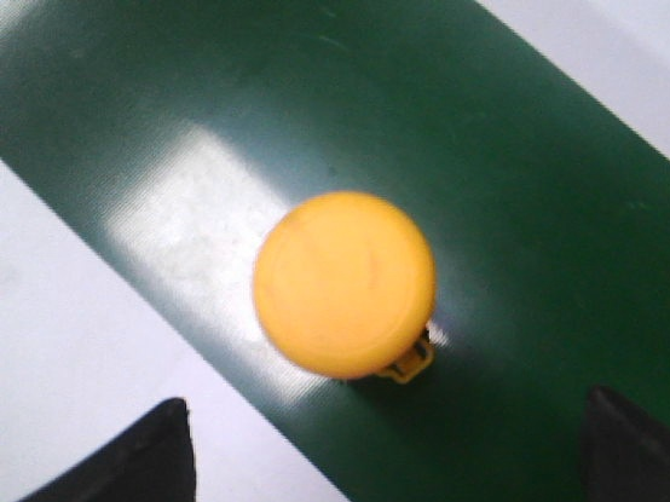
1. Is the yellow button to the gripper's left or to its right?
Left
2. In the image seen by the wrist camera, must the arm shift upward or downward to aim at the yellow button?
Up
